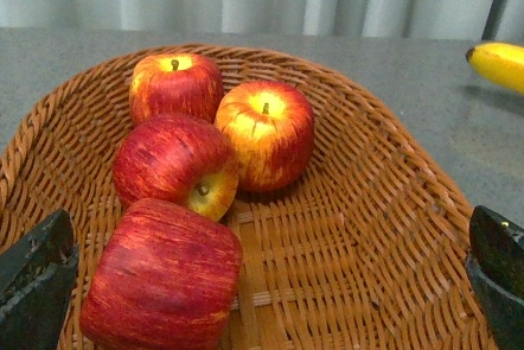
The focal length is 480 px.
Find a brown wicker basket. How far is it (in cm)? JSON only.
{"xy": [356, 300], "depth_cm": 25.0}
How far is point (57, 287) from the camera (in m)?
0.088
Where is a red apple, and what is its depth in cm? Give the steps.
Pixel: (266, 119)
Opposite edges: (251, 82), (289, 184)
Apparent span = √((289 - 251)² + (184 - 82)²) = 109 px
Physical span ≈ 7.2 cm
Distance from the camera = focal length × physical span / apparent span = 480 × 7.2 / 109 = 31.7 cm
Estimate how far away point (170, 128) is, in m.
0.258
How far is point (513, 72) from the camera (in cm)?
41.1
